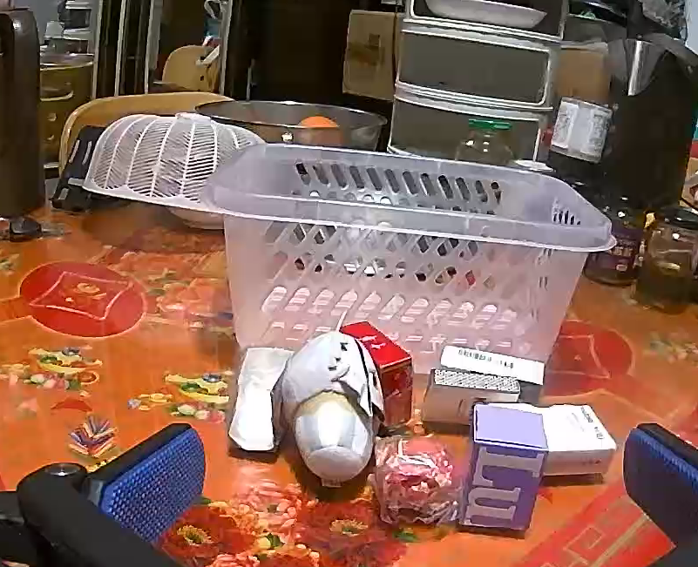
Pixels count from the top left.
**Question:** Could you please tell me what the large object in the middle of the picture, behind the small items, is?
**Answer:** A clear plastic basket

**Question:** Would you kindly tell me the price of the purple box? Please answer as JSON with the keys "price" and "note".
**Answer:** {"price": null, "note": "Sorry, the price can't be told from the photo."}

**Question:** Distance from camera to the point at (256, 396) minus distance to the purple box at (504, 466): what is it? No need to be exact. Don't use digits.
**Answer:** Seven centimetres

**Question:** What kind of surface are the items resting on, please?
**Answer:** A table with an orange patterned covering

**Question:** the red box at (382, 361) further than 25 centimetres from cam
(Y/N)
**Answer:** Y

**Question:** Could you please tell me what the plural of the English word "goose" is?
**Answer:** Geese

